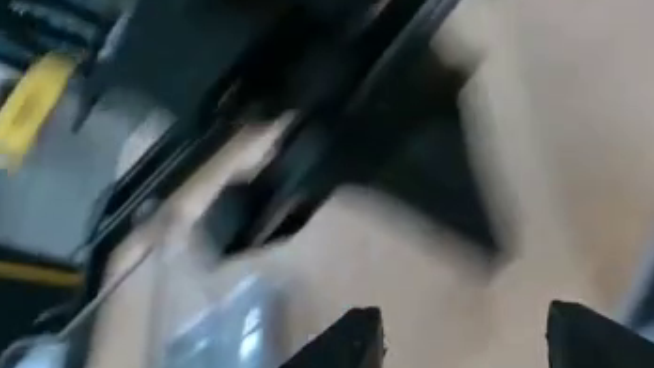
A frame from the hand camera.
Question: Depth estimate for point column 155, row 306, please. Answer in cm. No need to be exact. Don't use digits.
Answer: Fifty-five centimetres.

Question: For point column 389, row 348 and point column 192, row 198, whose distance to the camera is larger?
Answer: Point column 192, row 198.

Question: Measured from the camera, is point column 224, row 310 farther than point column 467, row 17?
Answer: Yep.

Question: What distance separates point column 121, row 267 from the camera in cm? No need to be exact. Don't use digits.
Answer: Sixty-six centimetres.

